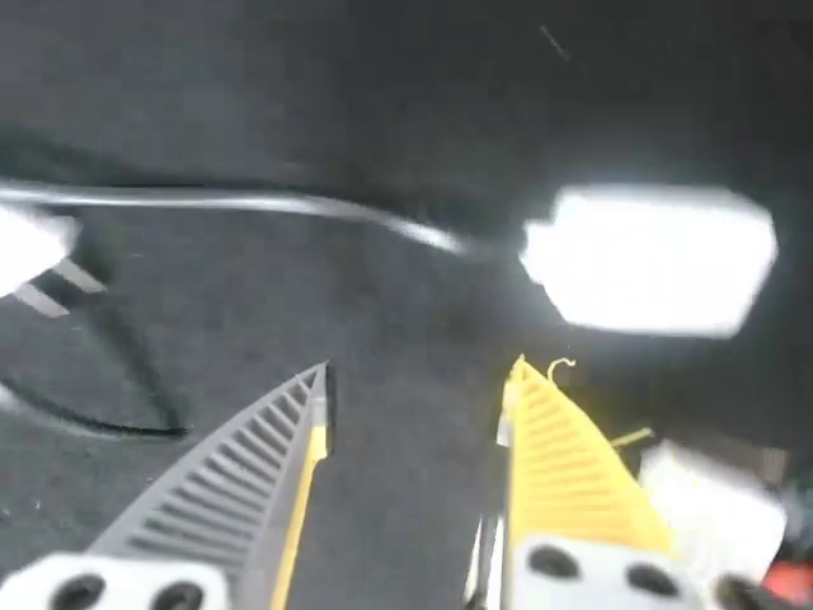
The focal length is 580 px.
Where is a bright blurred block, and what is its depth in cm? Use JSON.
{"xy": [649, 259], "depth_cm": 16.2}
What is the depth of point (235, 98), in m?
0.13
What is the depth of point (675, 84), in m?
0.14
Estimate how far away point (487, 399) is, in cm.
18.1
